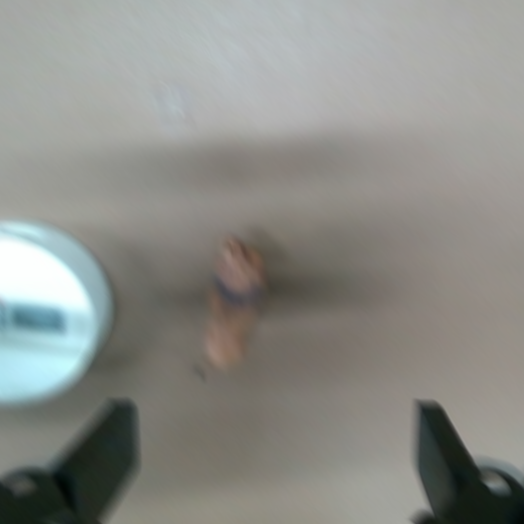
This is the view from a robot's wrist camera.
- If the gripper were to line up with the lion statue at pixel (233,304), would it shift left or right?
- left
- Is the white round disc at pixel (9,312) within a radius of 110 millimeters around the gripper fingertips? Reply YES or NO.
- NO
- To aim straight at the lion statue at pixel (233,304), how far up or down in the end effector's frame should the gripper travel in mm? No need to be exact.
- up by 10 millimeters
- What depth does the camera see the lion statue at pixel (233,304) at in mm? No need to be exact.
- 284 millimeters
